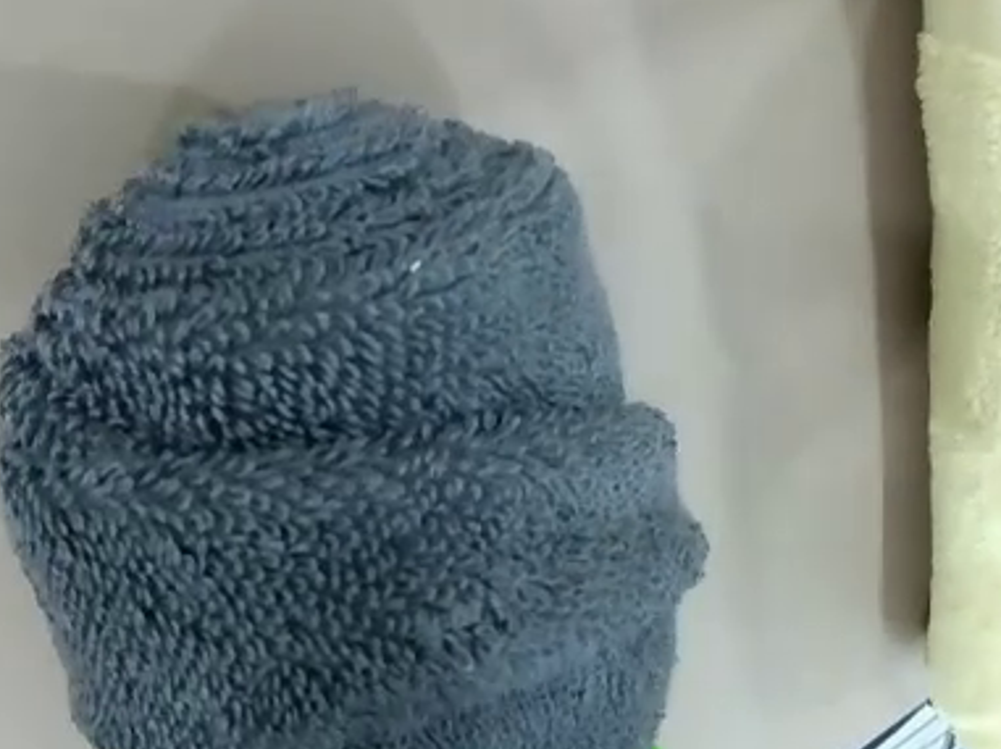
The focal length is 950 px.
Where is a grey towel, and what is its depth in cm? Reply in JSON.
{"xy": [340, 511], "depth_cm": 8.2}
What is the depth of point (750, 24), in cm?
14.4
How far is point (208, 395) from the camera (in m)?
0.08
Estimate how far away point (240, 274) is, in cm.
8.4
